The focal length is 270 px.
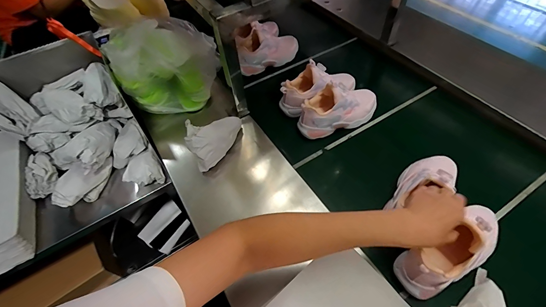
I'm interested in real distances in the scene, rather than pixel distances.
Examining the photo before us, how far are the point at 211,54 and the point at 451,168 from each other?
60.9 centimetres

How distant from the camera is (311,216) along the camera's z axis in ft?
1.229

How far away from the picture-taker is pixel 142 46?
617 millimetres

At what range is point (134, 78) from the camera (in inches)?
25.00

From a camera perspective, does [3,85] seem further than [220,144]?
Yes

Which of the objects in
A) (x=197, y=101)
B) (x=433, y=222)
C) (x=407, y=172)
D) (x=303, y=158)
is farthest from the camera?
(x=197, y=101)

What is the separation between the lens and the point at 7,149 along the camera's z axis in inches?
26.66

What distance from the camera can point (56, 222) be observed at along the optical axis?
61.6 centimetres

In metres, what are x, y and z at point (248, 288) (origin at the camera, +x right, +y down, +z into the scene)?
(-0.053, 0.285, 0.574)

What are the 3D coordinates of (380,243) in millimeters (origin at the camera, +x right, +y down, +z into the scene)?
(144, 120, 365)

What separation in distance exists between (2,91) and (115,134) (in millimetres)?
307

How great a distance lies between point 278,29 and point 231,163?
542 mm

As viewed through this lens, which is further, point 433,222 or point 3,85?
point 3,85

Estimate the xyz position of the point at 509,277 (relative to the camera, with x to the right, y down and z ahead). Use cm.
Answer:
(54.7, 28.7, 63.7)

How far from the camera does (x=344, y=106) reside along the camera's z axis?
0.632 m

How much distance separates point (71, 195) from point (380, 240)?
624 mm

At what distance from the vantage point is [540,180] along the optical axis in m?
0.574

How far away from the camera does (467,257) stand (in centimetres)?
42.0

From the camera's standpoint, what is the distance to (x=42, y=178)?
61.9 centimetres

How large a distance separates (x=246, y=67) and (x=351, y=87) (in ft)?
1.013

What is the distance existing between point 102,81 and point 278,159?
0.566 meters

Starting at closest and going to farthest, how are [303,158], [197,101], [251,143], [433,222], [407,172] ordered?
1. [433,222]
2. [407,172]
3. [303,158]
4. [197,101]
5. [251,143]

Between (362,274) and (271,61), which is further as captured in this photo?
(271,61)
